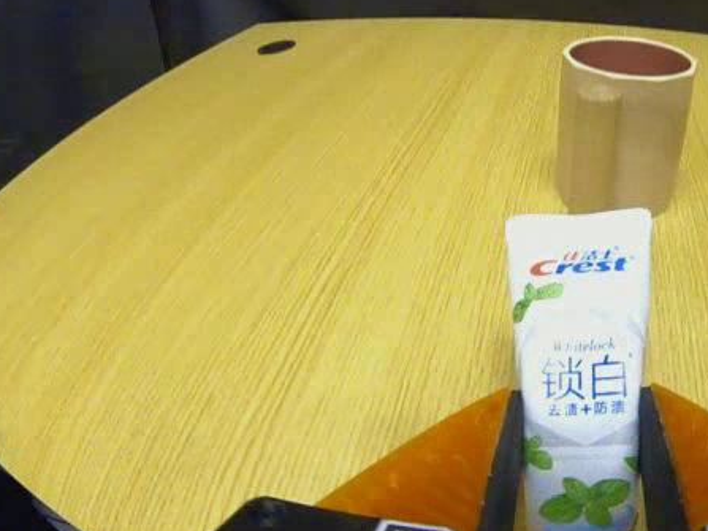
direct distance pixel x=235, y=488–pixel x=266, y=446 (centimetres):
2.9
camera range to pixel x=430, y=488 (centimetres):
10.3
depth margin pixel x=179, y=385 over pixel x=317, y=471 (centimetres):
4.5
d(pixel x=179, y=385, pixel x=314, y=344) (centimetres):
7.8
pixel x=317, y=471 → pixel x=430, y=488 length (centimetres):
11.1
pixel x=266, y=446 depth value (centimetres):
21.3
